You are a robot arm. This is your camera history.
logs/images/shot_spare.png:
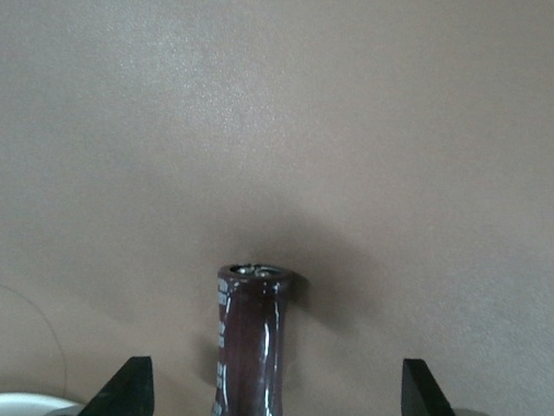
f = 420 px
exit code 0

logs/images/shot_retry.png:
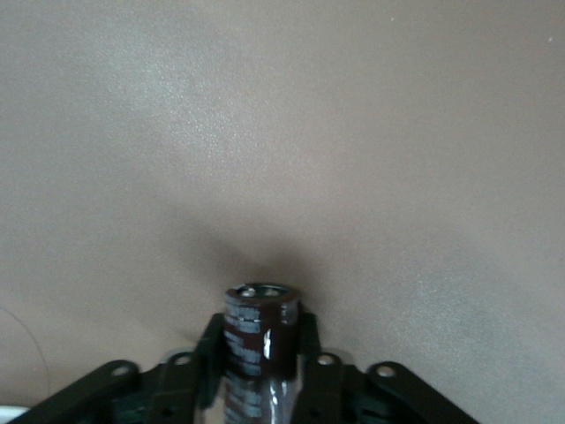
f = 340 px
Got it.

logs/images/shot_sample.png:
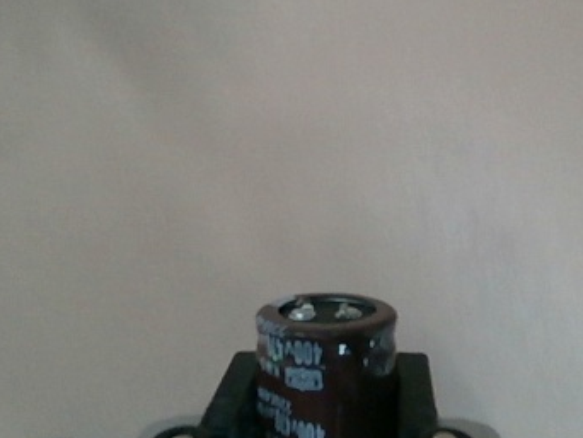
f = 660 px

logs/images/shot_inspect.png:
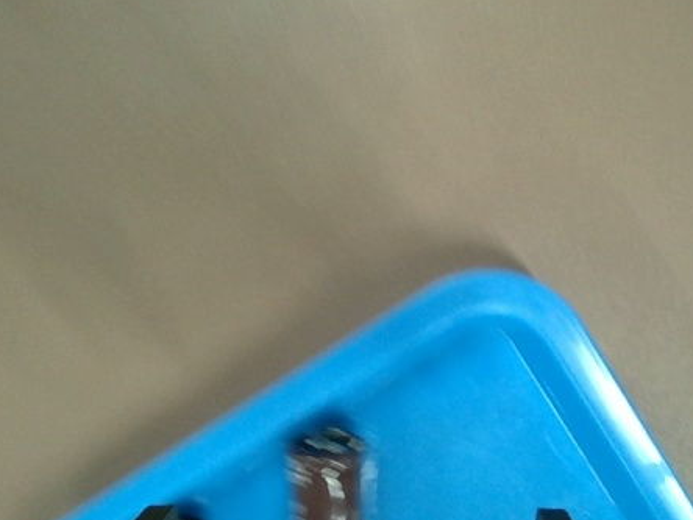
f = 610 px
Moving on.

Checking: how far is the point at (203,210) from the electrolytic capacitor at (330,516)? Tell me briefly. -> About 12.8cm, straight-line.
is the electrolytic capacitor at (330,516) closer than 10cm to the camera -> no
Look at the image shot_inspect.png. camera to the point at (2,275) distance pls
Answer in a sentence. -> The point at (2,275) sits about 26.3cm away.
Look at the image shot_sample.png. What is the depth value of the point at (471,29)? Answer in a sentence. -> That's 29.8cm.
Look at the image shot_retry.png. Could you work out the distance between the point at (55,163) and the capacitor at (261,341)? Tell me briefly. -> 12.0cm or so.
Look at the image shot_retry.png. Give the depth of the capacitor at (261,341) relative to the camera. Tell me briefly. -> Maybe 13.0cm.
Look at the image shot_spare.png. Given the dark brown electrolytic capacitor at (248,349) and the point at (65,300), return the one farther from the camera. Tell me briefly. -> the point at (65,300)
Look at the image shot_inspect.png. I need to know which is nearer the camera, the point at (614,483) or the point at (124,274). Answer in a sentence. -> The point at (614,483) sits closer.
